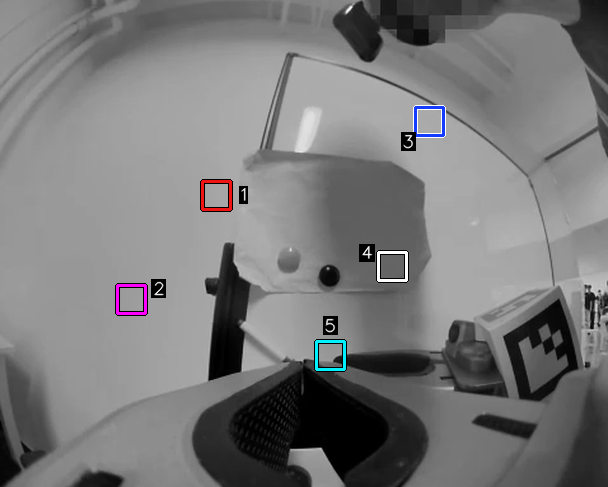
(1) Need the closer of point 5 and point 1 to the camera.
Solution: point 5
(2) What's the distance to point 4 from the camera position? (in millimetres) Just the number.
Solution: 272
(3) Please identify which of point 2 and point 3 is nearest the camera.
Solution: point 2
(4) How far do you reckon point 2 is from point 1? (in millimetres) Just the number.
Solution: 202
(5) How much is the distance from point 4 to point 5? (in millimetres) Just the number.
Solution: 157
